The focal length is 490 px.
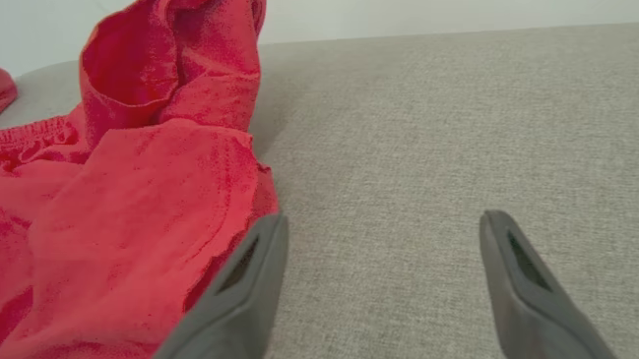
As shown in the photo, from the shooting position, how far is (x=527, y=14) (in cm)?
50.6

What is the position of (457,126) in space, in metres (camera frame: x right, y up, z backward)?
(0.075, 0.029, -0.256)

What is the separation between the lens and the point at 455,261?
0.19 metres

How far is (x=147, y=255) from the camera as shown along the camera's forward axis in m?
0.20

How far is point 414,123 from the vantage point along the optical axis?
26.9 centimetres

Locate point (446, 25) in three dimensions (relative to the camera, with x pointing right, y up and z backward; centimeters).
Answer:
(14.9, 18.2, -55.3)

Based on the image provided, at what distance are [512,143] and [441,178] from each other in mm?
44

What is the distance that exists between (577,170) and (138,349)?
0.19 meters

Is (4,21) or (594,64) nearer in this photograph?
(594,64)

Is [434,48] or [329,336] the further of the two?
[434,48]

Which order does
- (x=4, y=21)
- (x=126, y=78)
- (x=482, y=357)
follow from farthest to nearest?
(x=4, y=21) → (x=126, y=78) → (x=482, y=357)

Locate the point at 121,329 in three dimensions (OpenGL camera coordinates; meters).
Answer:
(-0.065, -0.050, -0.172)

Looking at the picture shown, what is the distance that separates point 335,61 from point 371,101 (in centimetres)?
8.9

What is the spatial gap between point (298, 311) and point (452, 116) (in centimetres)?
14.0

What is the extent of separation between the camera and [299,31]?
0.64m

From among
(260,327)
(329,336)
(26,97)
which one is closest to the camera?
(260,327)

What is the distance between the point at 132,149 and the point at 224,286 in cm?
16.8

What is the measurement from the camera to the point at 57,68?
572mm

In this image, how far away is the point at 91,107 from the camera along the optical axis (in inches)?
10.15

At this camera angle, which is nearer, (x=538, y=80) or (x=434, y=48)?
(x=538, y=80)

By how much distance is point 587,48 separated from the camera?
0.31 meters

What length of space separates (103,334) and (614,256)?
0.18 m

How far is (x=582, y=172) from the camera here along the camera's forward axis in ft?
0.66
